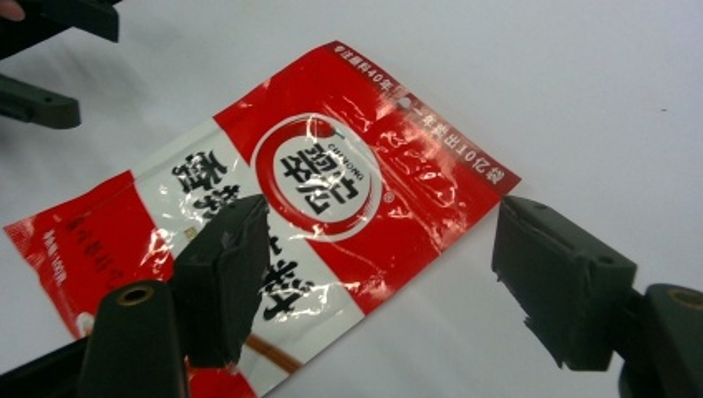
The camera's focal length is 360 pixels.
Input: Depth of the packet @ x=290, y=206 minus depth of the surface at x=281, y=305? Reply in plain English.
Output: The packet @ x=290, y=206 is more remote from the camera than the surface at x=281, y=305 by 2.9 centimeters.
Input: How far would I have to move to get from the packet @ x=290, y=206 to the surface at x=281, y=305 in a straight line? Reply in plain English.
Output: The Euclidean distance from the packet @ x=290, y=206 to the surface at x=281, y=305 measures 5.4 centimeters.
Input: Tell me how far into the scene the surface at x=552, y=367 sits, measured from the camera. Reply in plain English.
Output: Measured from the camera, the surface at x=552, y=367 is 15.7 centimeters away.
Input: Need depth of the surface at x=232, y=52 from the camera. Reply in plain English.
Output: In camera coordinates, the surface at x=232, y=52 has a depth of 26.2 centimeters.
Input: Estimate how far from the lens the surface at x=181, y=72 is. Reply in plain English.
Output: In camera coordinates, the surface at x=181, y=72 has a depth of 25.8 centimeters.
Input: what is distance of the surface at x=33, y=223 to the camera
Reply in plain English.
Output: Measured from the camera, the surface at x=33, y=223 is 19.6 centimeters away.
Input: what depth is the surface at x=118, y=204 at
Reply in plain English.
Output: The camera depth at the surface at x=118, y=204 is 19.5 centimeters.
